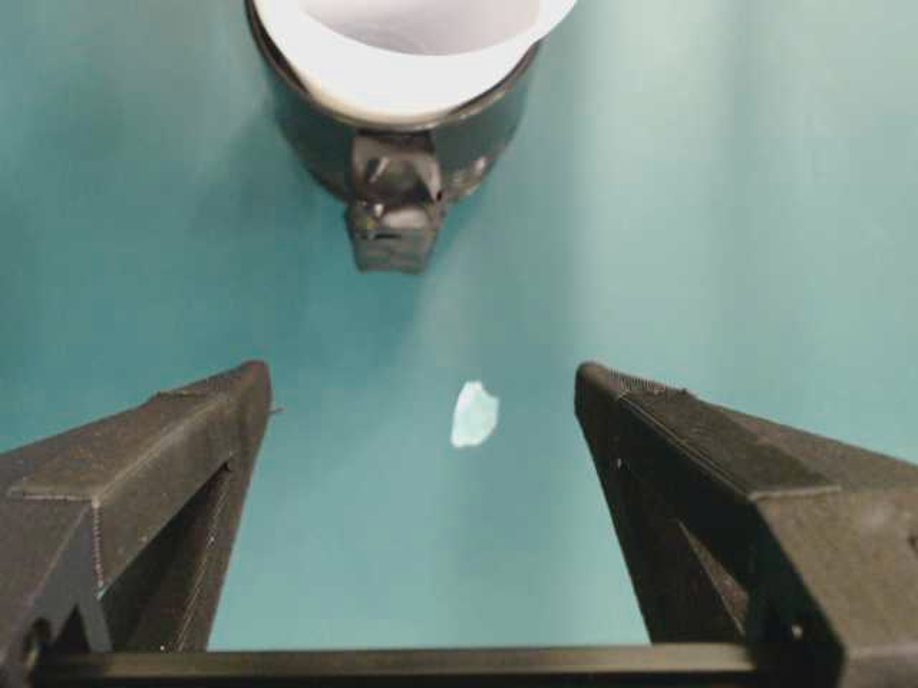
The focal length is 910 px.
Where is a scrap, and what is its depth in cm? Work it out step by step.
Position in the image: (474, 413)
Edge pixels: (472, 446), (478, 381)
Size in the image = sqrt((478 - 472)**2 + (446 - 381)**2) = 65 px
True size ~ 1.9 cm
Depth = focal length * true size / size in the image = 910 * 1.9 / 65 = 26.6 cm
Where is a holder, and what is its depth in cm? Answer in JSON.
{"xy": [395, 144], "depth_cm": 20.9}
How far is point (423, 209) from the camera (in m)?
0.205
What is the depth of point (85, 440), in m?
0.115
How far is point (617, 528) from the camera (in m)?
0.146
